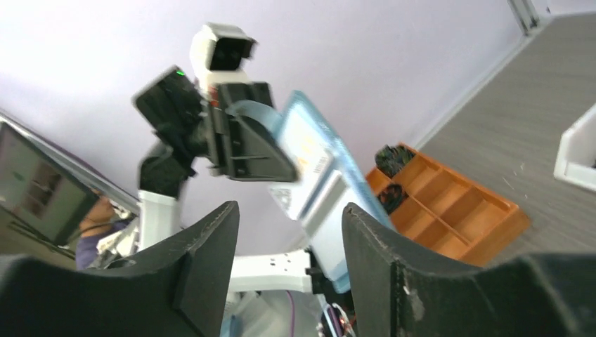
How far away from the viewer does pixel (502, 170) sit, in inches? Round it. 22 in
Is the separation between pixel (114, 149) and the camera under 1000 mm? yep
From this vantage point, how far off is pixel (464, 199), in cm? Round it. 53 cm
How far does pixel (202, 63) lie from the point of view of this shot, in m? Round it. 0.32 m
